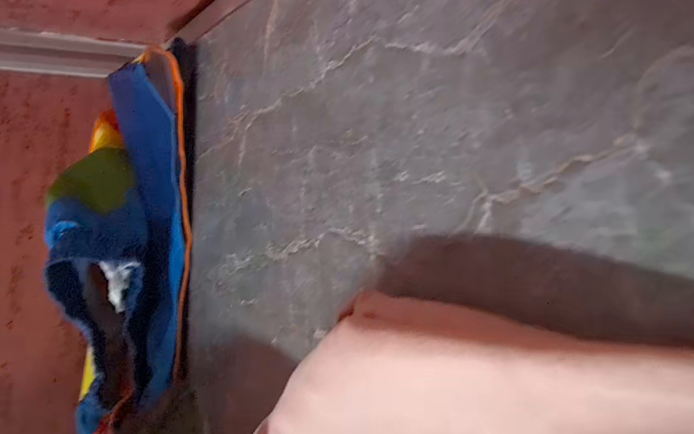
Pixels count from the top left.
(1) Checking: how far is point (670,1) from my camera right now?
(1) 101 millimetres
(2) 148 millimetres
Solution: 1
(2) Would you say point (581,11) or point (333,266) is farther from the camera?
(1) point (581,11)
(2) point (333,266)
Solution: 2
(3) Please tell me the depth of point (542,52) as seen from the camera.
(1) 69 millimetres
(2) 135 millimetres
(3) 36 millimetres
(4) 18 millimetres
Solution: 2
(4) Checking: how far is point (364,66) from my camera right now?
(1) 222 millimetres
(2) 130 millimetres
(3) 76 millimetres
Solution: 1
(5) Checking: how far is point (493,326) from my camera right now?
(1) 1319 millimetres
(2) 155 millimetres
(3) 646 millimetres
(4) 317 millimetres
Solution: 2
